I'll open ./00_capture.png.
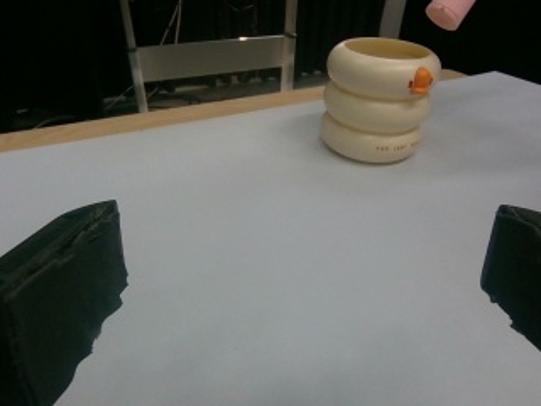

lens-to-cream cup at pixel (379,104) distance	12.7 inches
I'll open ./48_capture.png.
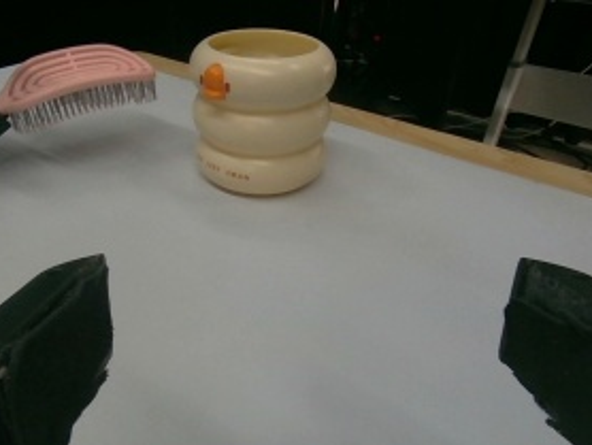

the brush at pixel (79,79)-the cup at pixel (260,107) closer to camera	The cup
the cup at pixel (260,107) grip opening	3.8 inches
